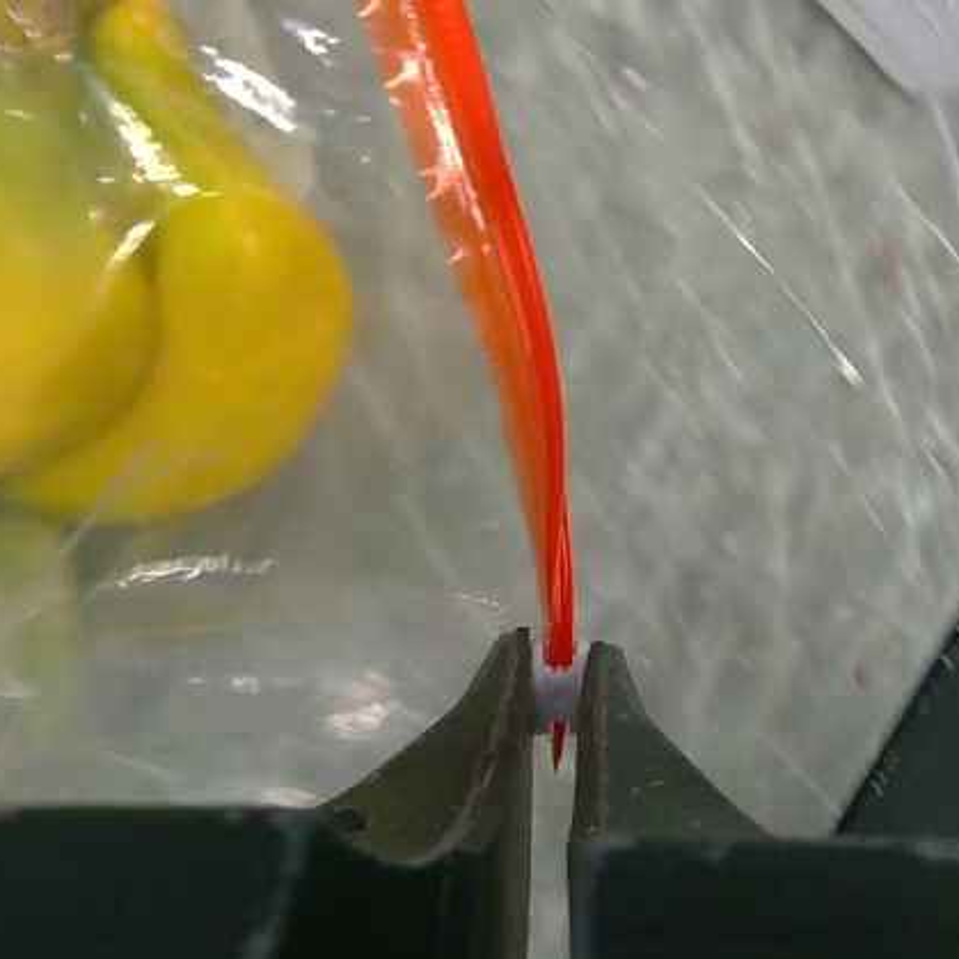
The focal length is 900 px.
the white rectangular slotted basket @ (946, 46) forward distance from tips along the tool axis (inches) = 11
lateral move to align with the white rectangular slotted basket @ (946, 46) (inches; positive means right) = +5
